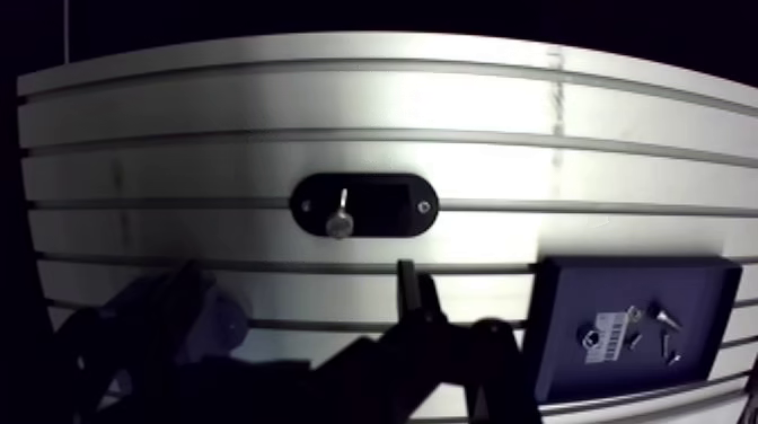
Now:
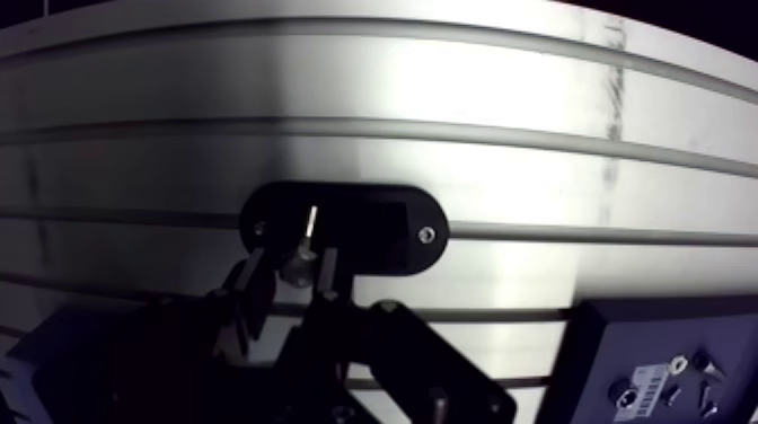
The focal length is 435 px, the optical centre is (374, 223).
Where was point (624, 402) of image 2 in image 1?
[589, 342]
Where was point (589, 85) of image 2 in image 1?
[536, 96]
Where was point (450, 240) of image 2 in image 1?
[440, 212]
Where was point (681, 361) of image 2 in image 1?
[637, 309]
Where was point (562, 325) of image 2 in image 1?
[531, 277]
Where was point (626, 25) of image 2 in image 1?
[564, 51]
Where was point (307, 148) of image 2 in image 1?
[337, 149]
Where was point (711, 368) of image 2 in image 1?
[663, 316]
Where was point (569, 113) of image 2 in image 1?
[522, 117]
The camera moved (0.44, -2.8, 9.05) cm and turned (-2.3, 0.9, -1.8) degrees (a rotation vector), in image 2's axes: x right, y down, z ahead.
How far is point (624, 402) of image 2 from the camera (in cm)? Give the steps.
Same point in image 1: (589, 342)
Lens distortion: too large to triangulate
Depth ≈ 24.1 cm
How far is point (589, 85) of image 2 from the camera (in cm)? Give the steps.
Same point in image 1: (536, 96)
Lens distortion: too large to triangulate
Depth ≈ 19.8 cm
